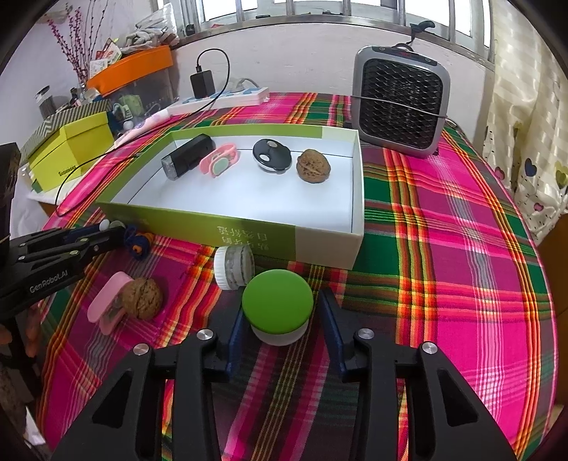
### Give the depth of the point at (277,339) relative to the camera. Use cm. Roughly is fine. Reply in plain English.
The depth of the point at (277,339) is 10 centimetres.

### Which is more close to camera, the point at (177,361) or the point at (110,212)? Reply in plain English.
Of the point at (177,361) and the point at (110,212), nearest the camera position is the point at (177,361).

### Checking: how far is the point at (393,268) from my camera right now, in cm? Roughly is fine. Reply in plain English.
The estimated depth of the point at (393,268) from the camera is 14 centimetres.

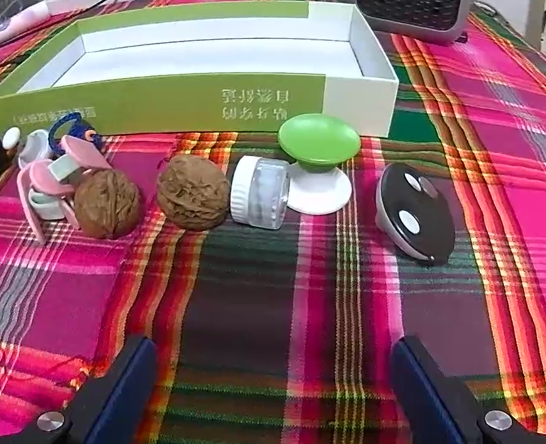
### Give the depth of the point at (248,111) relative to the camera. Use cm. Roughly is fine. Reply in plain English.
The depth of the point at (248,111) is 19 centimetres.

### Which is more close to camera, the point at (36,122) or the point at (208,186)? Reply in plain English.
Of the point at (36,122) and the point at (208,186), nearest the camera position is the point at (208,186).

### Checking: how far is the point at (126,87) from my camera right now, in cm? Roughly is fine. Reply in plain English.
The estimated depth of the point at (126,87) from the camera is 18 centimetres.

